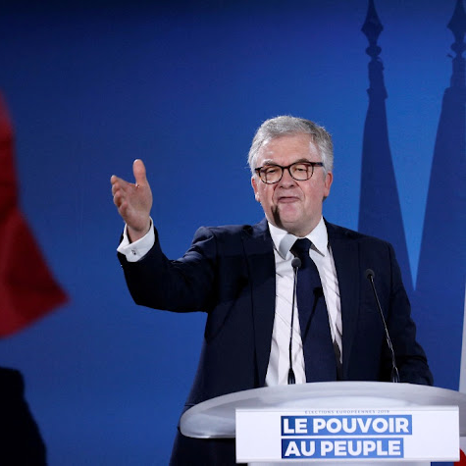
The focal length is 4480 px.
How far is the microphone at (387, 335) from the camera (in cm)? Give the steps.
Edge pixels: (369, 268), (397, 382)
Real span parallel to the image plane ≈ 23.4 cm
Span in the image = sqrt((397 - 369)^2 + (382 - 268)^2) = 117 px
Distance from the camera = focal length * real span / span in the image = 4480 * 23.4 / 117 = 896.0 cm
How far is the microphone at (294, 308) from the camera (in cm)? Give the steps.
Edge pixels: (296, 256), (291, 384)
Real span parallel to the image plane ≈ 25.6 cm
Span in the image = sqrt((296 - 291)^2 + (384 - 256)^2) = 128 px
Distance from the camera = focal length * real span / span in the image = 4480 * 25.6 / 128 = 896.0 cm
